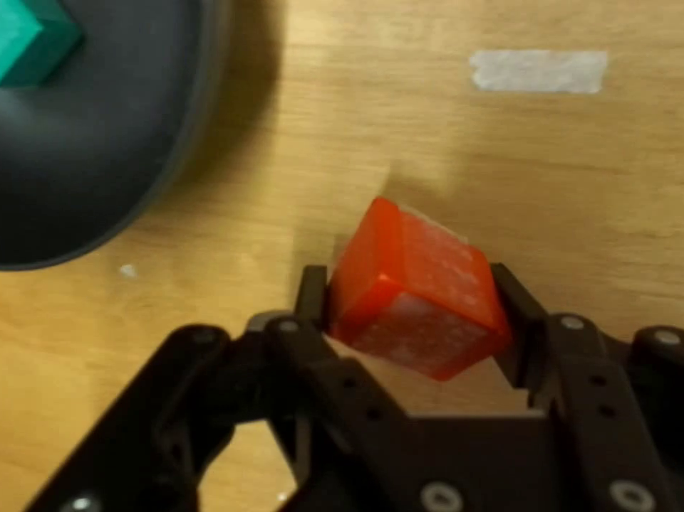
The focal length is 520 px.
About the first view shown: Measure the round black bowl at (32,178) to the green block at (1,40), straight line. 2.0in
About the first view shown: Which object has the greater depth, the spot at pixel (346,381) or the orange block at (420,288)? the orange block at (420,288)
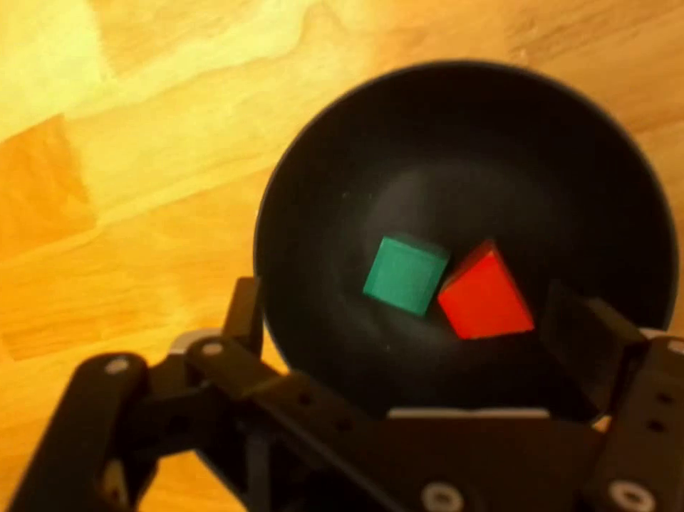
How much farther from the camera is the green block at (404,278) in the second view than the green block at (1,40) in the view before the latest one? 3.5in
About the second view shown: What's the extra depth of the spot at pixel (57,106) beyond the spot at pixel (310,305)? 2.3in
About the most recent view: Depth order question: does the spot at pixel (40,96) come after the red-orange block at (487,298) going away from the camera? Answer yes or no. yes
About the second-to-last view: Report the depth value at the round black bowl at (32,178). 7.9in
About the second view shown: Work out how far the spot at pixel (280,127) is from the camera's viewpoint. 11.6in
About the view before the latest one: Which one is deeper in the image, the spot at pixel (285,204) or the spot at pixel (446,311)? the spot at pixel (285,204)
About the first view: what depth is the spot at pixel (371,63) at 7.4in
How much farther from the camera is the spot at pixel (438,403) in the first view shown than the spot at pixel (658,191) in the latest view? 1.2in
